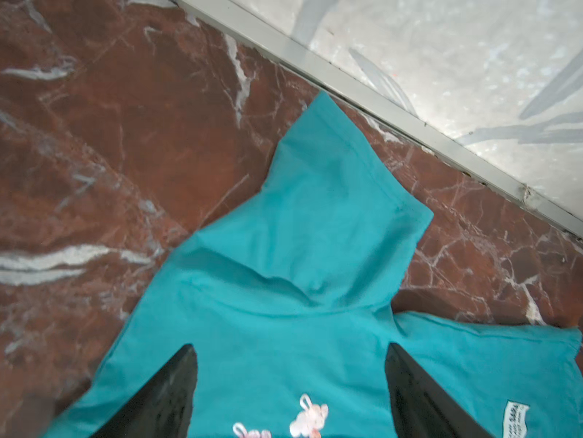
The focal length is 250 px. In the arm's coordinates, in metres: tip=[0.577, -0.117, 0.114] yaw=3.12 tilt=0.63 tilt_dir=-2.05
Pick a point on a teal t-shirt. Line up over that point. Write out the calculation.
Teal t-shirt: pixel (275, 289)
Spot straight below the gripper: (250, 305)
Offset right in the image ≈ 0.020 m
Offset up in the image ≈ 0.009 m
Image right, in the arm's axes = (cos(yaw), sin(yaw)) = (cos(3.12), sin(3.12)) = (-1.000, 0.022)
Image up, in the arm's axes = (-sin(yaw), cos(yaw)) = (-0.022, -1.000)
Move = offset right × image right + offset up × image up = 0.020 × (-1.000, 0.022) + 0.009 × (-0.022, -1.000) = (-0.020, -0.009) m
Target = tip + move = (0.577, -0.117) + (-0.020, -0.009) = (0.557, -0.126) m
Distance to move = √((-0.020)² + (-0.009)²) = 0.022 m
Lined up already (within 0.02 m)? 0.022 ≥ 0.02, so no
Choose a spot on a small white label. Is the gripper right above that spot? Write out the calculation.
Small white label: pixel (516, 409)
Spot straight below the gripper: (250, 305)
Offset right in the image ≈ 0.287 m
Offset up in the image ≈ -0.127 m
Image right, in the arm's axes = (cos(yaw), sin(yaw)) = (cos(3.12), sin(3.12)) = (-1.000, 0.022)
Image up, in the arm's axes = (-sin(yaw), cos(yaw)) = (-0.022, -1.000)
Move = offset right × image right + offset up × image up = 0.287 × (-1.000, 0.022) + (-0.127) × (-0.022, -1.000) = (-0.284, 0.133) m
Target = tip + move = (0.577, -0.117) + (-0.284, 0.133) = (0.293, 0.016) m
Distance to move = √((-0.284)² + 0.133²) = 0.314 m
Lined up (within 0.02 m)? 0.314 ≥ 0.02, so no
